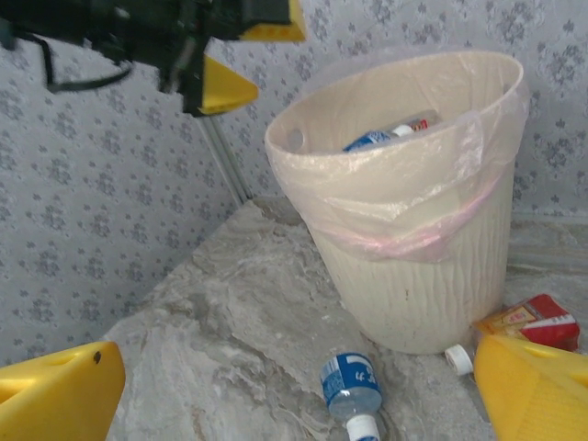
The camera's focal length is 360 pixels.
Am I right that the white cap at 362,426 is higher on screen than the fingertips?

no

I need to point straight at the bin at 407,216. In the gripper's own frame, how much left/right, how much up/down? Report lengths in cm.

9.4 centimetres to the right, then 5.4 centimetres down

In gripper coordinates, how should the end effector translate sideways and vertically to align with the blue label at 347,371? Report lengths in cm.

5.8 centimetres to the right, then 24.8 centimetres down

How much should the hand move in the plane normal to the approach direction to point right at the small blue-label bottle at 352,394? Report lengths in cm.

6.1 centimetres to the right, then 25.9 centimetres down

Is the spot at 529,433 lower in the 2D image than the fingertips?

yes

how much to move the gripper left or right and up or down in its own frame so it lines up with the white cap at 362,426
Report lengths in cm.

6.8 centimetres to the right, then 27.1 centimetres down

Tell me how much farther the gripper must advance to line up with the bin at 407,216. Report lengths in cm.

20.5 centimetres

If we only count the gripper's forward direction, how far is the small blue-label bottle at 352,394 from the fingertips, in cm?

19.7 centimetres

